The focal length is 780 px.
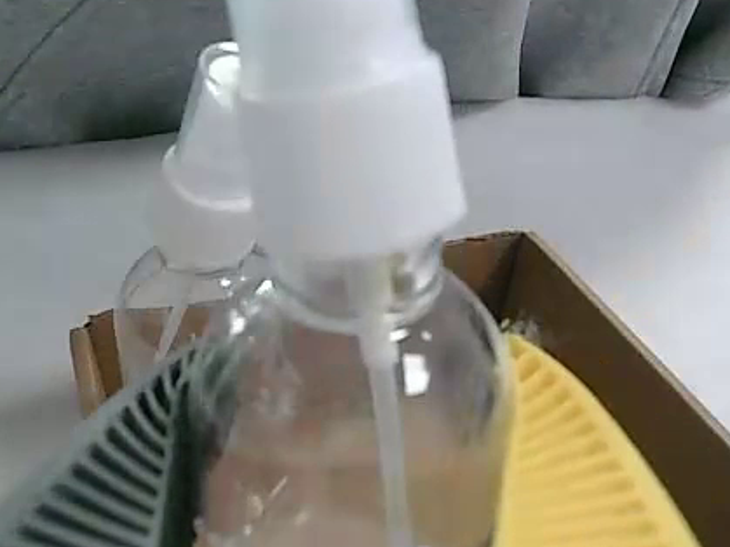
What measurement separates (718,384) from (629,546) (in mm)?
244

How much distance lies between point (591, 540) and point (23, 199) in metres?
0.359

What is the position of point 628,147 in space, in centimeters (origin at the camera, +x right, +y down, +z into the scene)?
(14.6, -7.1, 44.3)

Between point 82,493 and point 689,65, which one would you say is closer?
point 82,493

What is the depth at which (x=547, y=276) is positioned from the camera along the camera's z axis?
28.5 centimetres

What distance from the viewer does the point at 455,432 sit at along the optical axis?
9.6 cm

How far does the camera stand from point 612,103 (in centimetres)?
48.2

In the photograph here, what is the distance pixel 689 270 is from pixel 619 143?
0.111 meters

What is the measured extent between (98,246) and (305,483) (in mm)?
285

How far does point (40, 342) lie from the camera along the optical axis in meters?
0.306

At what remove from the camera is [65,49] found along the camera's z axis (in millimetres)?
342

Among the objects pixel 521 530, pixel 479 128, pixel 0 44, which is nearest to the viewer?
pixel 521 530

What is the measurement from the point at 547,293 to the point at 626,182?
0.156 meters

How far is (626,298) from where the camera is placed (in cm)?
34.4

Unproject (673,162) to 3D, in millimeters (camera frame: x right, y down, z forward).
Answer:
(166, -60, 432)

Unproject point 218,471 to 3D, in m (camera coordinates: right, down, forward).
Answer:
(-0.019, 0.025, 0.101)

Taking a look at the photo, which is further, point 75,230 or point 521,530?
point 75,230

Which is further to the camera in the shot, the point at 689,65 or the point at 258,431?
the point at 689,65

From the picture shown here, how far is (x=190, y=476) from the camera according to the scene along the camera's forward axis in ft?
0.338

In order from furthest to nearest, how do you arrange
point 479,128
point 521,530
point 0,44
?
point 479,128 > point 0,44 > point 521,530

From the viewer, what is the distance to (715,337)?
32.8 cm

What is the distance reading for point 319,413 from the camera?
94mm

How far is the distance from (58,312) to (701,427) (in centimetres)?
23.9
